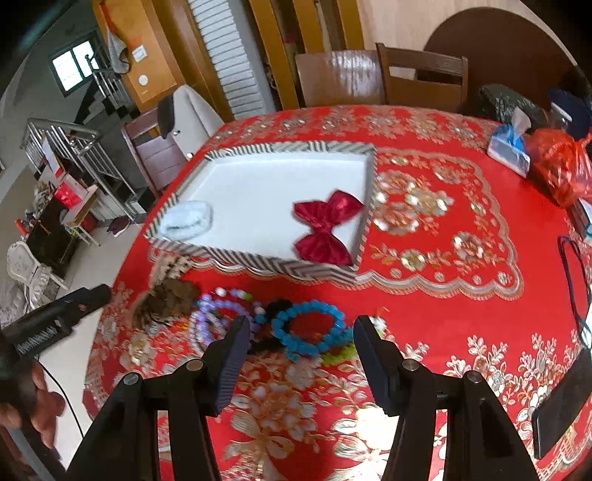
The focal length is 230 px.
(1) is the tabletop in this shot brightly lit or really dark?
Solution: brightly lit
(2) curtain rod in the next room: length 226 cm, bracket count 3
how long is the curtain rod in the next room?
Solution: 226 cm
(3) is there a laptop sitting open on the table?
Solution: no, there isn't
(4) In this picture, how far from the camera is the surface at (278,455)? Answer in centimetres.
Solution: around 15.6 cm
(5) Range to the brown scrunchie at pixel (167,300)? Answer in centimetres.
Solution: around 24.8 cm
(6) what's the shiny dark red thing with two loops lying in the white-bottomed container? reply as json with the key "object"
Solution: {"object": "bow"}
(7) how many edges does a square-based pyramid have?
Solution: eight edges
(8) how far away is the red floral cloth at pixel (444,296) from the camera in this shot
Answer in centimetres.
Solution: around 20.4 cm
